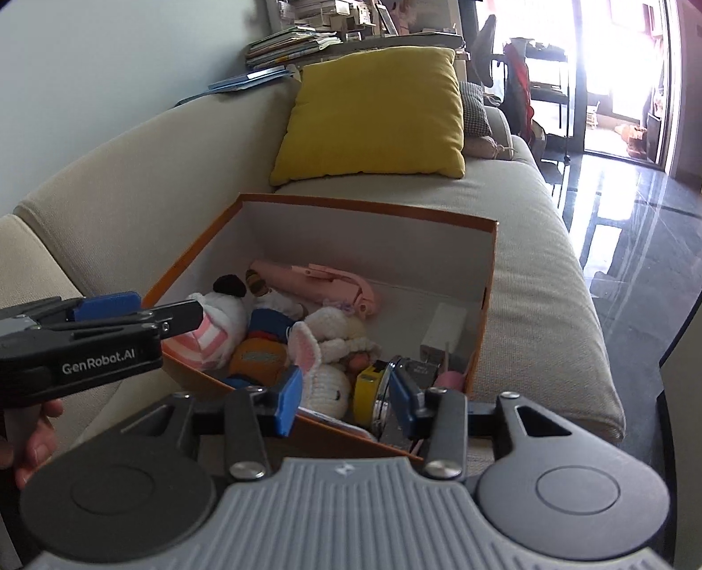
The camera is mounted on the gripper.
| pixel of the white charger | <444, 333> |
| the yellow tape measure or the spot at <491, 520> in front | The spot at <491, 520>. |
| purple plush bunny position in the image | Not in the image. |
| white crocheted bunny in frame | Yes. |
